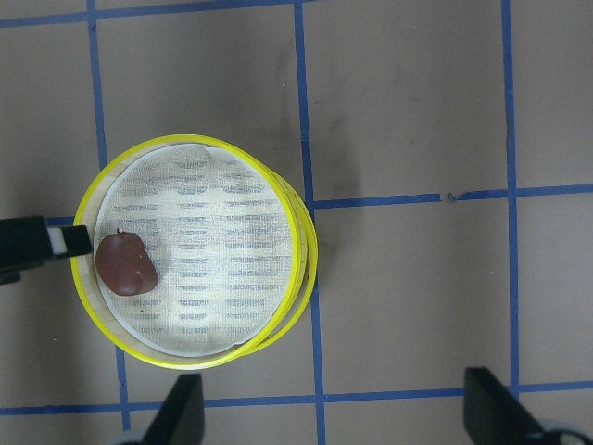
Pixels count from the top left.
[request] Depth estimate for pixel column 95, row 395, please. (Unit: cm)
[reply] 53.8
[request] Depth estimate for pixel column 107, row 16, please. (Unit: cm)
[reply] 50.2
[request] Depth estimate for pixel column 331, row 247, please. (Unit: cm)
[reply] 51.5
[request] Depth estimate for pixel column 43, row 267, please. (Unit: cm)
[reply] 52.8
